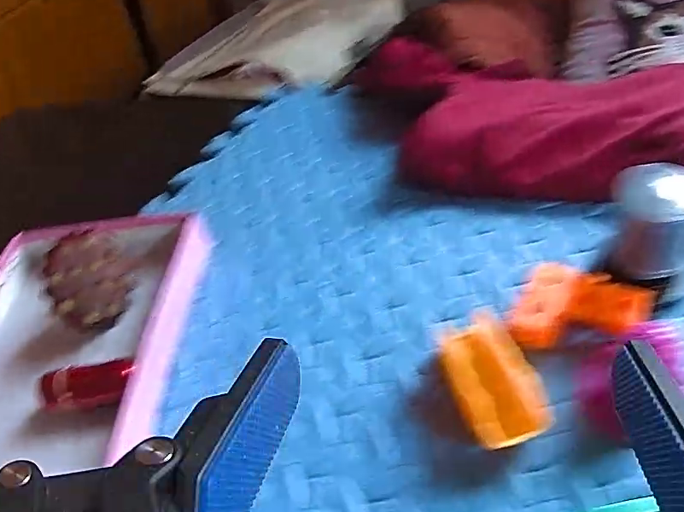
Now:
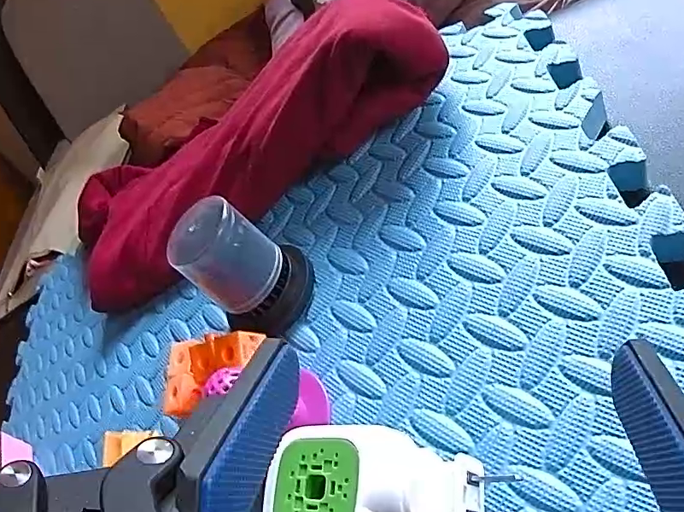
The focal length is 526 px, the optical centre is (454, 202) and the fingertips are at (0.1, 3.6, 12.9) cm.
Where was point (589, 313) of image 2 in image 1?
out of view
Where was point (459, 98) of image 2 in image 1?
out of view
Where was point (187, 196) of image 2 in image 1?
[566, 136]
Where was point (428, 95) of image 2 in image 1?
out of view
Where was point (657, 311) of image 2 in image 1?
out of view
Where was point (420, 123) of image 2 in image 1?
out of view
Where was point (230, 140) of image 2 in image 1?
[637, 117]
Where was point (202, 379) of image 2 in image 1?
[574, 313]
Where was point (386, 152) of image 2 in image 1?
out of view
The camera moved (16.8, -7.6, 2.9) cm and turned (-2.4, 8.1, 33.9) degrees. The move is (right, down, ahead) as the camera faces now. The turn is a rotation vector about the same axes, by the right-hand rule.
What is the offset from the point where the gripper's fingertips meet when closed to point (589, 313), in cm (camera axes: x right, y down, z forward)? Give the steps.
Match in image 1: out of view, so can't triangulate
Depth ≈ 19.8 cm
Right of the camera ≈ 5.3 cm
Down from the camera ≈ 4.4 cm
From the fingertips = (right, down, depth) − fingertips = (5.3, 4.4, 19.8) − (0.1, 3.6, 12.9) = (5.2, 0.8, 6.9) cm
Would the fingertips close on that exact spot? no
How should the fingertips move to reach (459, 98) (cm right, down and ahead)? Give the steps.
Match in image 1: out of view, so can't triangulate
Depth ≈ 31.8 cm
Right of the camera = (x − centre x) × depth ÷ focal length = (459 − 454) × 31.8 ÷ 526 = 0.3 cm
Down from the camera = (y − centre y) × depth ÷ focal length = (98 − 202) × 31.8 ÷ 526 = -6.3 cm
From the fingertips = (right, down, depth) − fingertips = (0.3, -6.3, 31.8) − (0.1, 3.6, 12.9) = (0.2, -9.9, 18.9) cm
Would the fingertips close on that exact spot? no
